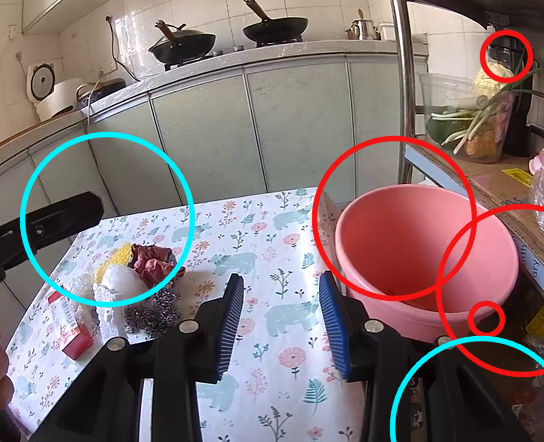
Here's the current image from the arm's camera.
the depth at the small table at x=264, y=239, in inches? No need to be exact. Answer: 14
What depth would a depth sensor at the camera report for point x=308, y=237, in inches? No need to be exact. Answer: 13
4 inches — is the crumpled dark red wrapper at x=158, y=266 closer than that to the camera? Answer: No
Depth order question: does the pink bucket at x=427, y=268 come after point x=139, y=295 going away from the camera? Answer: Yes
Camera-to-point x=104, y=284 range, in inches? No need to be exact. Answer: 9
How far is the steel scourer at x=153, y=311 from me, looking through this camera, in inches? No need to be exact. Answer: 9
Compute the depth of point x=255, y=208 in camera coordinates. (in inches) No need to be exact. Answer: 16
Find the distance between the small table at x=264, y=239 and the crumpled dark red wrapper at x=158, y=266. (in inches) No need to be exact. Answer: 6
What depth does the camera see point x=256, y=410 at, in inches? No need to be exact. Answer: 6
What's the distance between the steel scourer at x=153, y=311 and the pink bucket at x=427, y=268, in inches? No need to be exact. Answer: 16
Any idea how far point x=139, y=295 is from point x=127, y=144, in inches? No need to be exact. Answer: 37
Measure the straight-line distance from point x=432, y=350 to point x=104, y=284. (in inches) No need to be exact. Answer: 11
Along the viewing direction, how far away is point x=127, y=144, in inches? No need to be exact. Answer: 37
